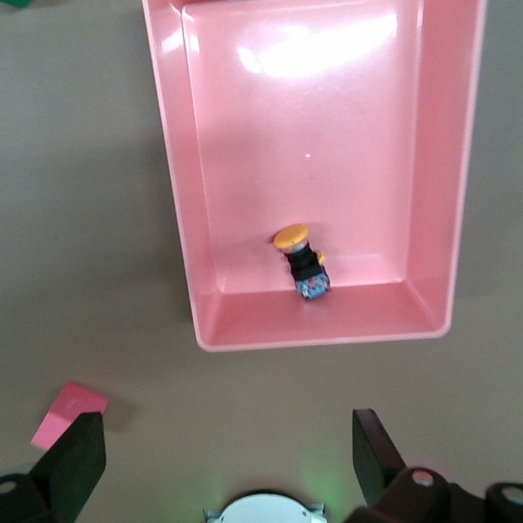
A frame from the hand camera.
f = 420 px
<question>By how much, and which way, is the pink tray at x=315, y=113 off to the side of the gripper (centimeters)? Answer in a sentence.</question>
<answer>The TCP must translate sideways to align with the pink tray, by 7.2 cm right.</answer>
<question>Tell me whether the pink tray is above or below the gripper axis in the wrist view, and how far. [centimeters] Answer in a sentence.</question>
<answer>The TCP, moving up or down in the tool frame to center on the pink tray, needs to go 17.7 cm up.</answer>
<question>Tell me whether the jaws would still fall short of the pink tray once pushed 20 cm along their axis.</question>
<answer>Yes</answer>
